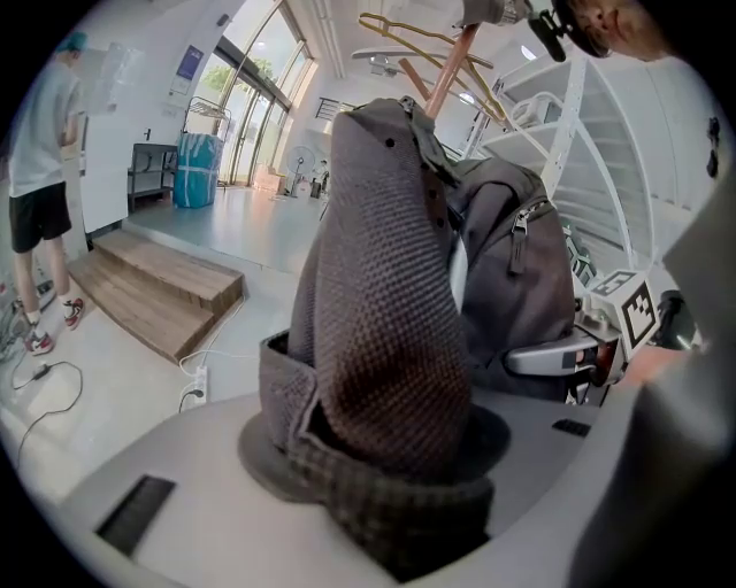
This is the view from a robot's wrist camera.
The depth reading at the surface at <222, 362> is 0.7 meters.
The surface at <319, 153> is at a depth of 4.3 meters.
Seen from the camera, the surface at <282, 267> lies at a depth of 1.1 meters.
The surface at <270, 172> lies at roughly 3.8 meters from the camera.
